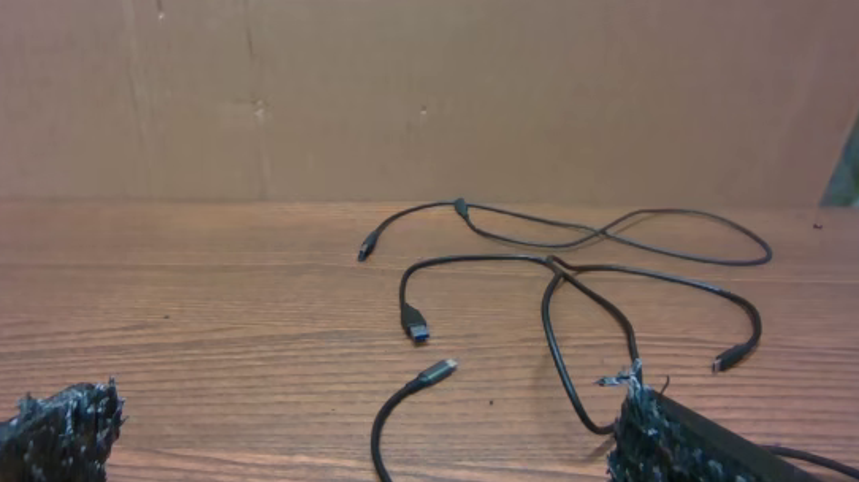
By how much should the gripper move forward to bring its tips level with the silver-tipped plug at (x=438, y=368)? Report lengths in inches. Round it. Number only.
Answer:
8
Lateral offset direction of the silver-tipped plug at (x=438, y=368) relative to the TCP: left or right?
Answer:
right
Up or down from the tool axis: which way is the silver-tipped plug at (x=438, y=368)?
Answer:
down
